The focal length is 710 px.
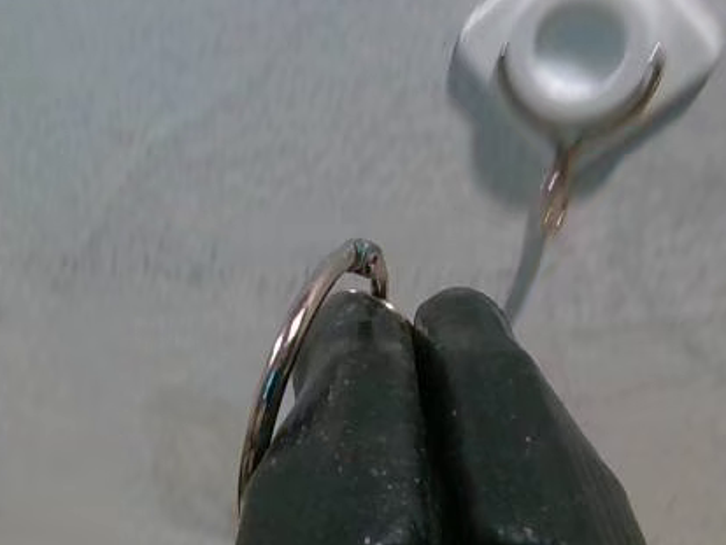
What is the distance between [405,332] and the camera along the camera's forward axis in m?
0.088

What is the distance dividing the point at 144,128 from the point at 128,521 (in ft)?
0.446

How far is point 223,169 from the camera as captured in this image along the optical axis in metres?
0.191

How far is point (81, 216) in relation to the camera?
8.49 inches

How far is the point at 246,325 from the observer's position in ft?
0.661

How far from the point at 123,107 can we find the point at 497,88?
105 millimetres

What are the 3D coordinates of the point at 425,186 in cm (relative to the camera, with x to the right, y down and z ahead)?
(1.5, -2.0, 16.9)

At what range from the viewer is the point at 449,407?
0.232 feet

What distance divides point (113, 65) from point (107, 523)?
157mm

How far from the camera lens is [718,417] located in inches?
6.07

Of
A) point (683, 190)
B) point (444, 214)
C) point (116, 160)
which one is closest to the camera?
point (683, 190)

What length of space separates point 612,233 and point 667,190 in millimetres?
14

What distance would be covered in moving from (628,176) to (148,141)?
0.126 metres

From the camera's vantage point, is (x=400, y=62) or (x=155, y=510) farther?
(x=155, y=510)

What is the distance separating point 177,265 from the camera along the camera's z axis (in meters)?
0.206

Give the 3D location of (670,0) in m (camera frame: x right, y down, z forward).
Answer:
(0.057, -0.050, 0.134)

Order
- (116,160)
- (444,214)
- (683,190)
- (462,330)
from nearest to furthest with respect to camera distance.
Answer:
(462,330) < (683,190) < (444,214) < (116,160)

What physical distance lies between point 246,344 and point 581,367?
92 millimetres

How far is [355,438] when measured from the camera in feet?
0.206

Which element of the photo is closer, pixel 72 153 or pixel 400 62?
pixel 400 62

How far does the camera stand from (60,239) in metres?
0.221

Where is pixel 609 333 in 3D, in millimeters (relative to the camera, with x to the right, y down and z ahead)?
(54, 14, 159)

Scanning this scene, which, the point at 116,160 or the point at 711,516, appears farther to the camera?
the point at 116,160
